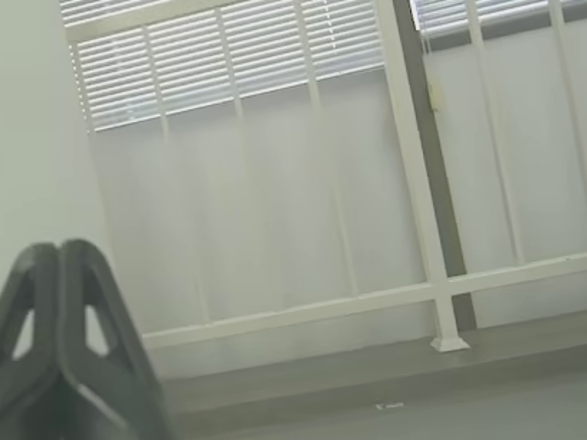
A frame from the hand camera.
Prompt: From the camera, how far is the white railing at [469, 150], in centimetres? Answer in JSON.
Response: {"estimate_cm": 199.7}

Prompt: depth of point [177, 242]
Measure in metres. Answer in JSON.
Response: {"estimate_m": 1.967}

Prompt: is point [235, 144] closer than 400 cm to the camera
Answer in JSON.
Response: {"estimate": true}

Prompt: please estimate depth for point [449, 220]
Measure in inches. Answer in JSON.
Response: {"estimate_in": 79.4}

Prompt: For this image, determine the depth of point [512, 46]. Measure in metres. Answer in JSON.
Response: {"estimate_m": 1.962}

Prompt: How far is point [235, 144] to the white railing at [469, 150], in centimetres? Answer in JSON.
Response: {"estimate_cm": 59.6}

